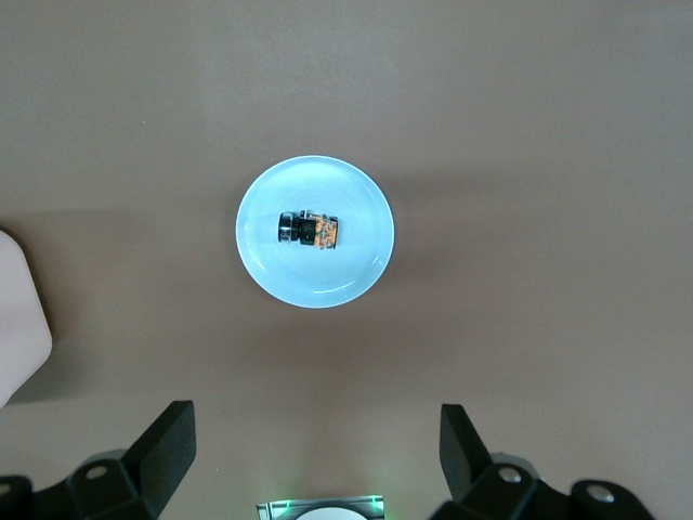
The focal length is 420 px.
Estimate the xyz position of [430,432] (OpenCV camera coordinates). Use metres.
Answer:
(0.118, 0.248, 0.606)

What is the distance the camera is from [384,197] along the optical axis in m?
0.49

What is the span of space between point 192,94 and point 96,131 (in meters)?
0.12

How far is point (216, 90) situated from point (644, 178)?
1.652 ft

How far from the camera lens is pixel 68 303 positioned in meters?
0.53

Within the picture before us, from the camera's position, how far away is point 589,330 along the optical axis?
55.6 centimetres

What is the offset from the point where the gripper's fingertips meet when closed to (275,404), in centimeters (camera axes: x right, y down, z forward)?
(-9.2, 14.0, 42.1)

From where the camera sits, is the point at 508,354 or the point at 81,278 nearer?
the point at 81,278

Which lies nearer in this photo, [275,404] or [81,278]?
[81,278]

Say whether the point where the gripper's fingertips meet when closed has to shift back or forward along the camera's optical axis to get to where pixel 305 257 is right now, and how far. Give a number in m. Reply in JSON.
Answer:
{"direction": "forward", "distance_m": 0.348}

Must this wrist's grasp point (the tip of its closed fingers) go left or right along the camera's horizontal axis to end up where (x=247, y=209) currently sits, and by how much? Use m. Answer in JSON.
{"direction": "left", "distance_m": 0.107}

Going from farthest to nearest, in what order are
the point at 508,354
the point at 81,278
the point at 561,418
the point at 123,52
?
the point at 561,418 > the point at 508,354 > the point at 81,278 > the point at 123,52

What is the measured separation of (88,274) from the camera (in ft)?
1.70

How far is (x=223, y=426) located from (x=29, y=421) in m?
0.27

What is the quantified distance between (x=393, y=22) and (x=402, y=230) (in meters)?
0.23

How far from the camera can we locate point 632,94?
1.511 feet

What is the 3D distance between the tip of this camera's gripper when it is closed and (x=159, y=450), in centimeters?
6.2

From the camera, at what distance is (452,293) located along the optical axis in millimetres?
534

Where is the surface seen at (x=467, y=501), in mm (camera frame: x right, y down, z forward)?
(27, 54, 94)

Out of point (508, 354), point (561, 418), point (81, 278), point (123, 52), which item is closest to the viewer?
point (123, 52)

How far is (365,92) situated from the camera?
456 millimetres

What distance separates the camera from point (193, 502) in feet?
2.11

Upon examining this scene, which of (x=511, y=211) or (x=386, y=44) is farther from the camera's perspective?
(x=511, y=211)

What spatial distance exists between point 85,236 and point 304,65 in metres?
0.33

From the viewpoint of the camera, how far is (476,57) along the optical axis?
1.463 ft

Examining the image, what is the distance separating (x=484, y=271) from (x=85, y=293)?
0.51 metres

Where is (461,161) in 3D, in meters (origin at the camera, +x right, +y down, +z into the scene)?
(0.130, -0.115, 0.482)
